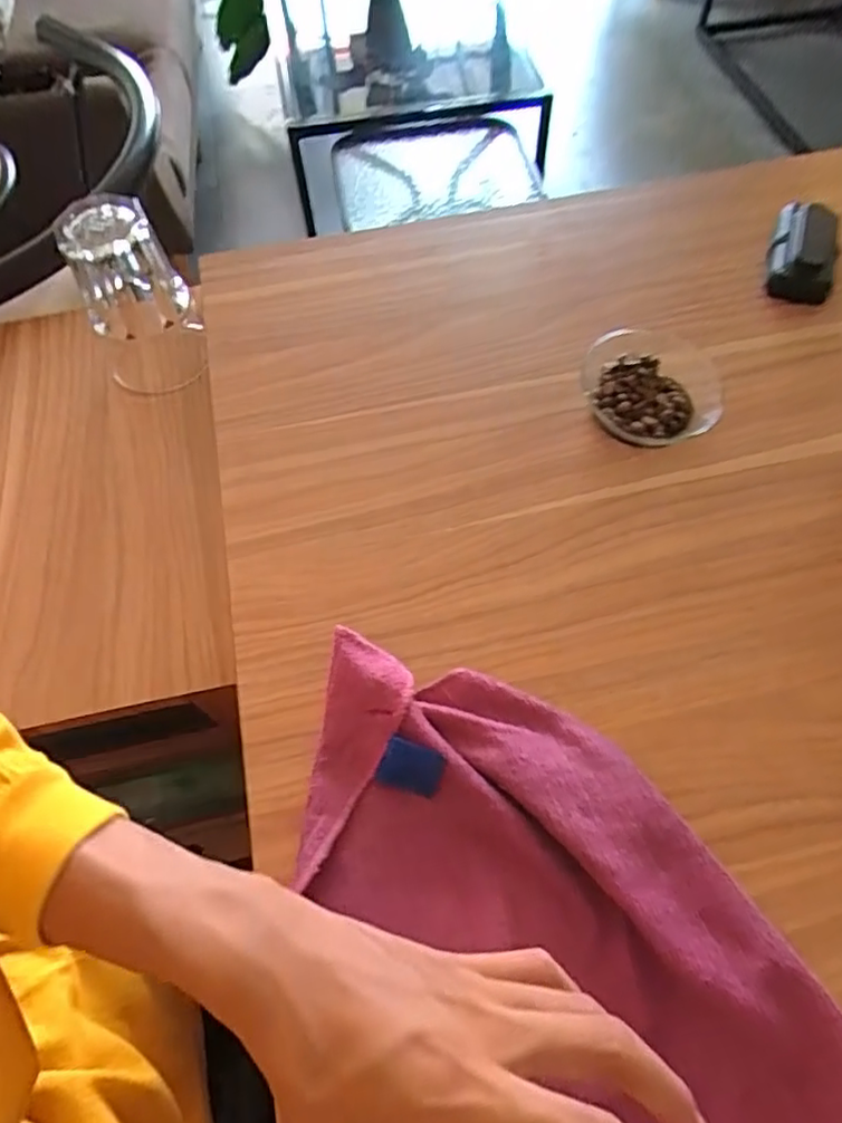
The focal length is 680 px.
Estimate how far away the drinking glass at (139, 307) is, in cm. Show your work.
Endpoints: (93, 196), (177, 391)
True size ≈ 17.2 cm
Size in the image = sqrt((177 - 93)^2 + (391 - 196)^2) = 212 px
Distance = focal length * true size / size in the image = 680 * 17.2 / 212 = 55.2 cm
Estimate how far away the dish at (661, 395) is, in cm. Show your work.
Endpoints: (582, 387), (721, 387)
True size ≈ 10.4 cm
Size in the image = 721 - 582 = 139 px
Distance = focal length * true size / size in the image = 680 * 10.4 / 139 = 50.9 cm
